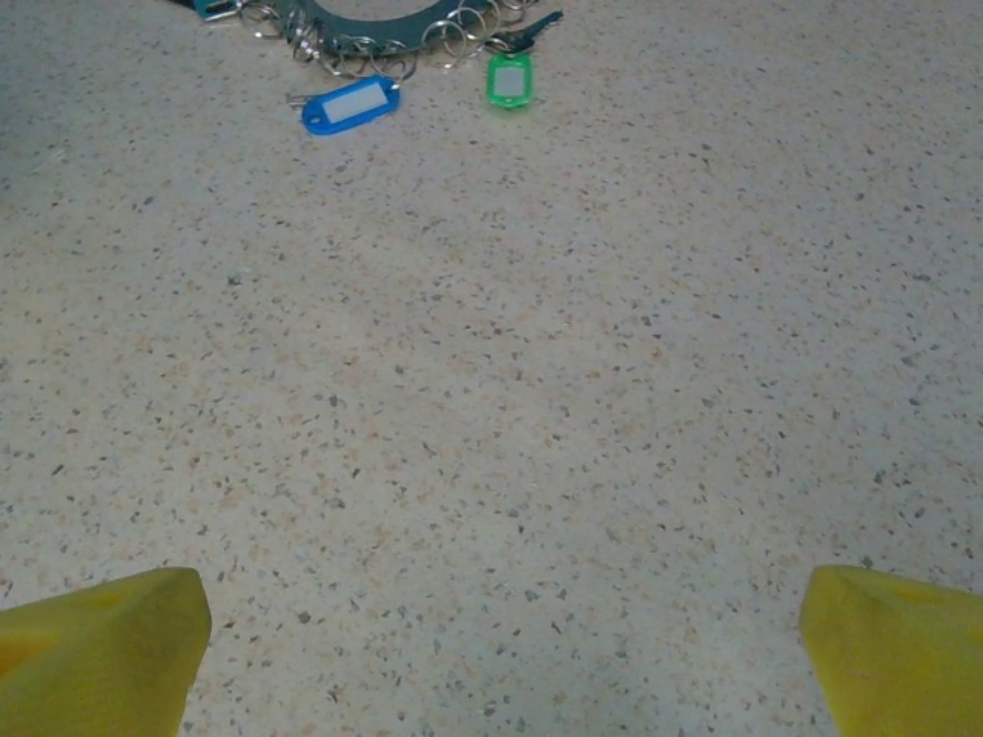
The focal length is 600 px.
### Horizontally in the image, is the green-tagged key @ x=507, y=76 on the left or the right of the blue-tagged key @ x=349, y=105?
Right.

### Based on this camera view, which vertical direction (up or down) moves the gripper away from the blue-tagged key @ x=349, y=105?
Down.

